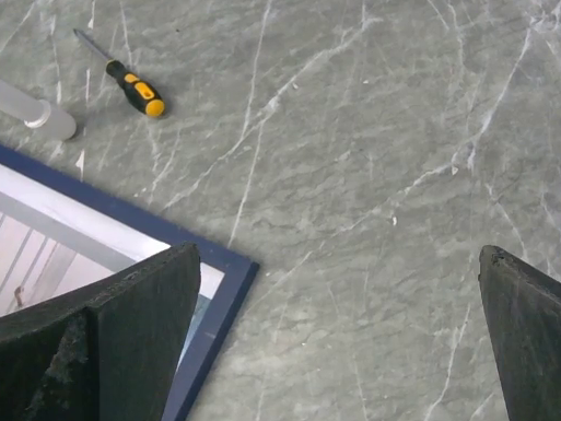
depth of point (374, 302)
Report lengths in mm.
417
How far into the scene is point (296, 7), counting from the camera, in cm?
54.0
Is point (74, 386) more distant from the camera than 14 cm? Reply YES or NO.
NO.
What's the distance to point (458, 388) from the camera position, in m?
0.374
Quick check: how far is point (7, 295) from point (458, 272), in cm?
45.9
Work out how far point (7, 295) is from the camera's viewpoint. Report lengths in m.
0.542
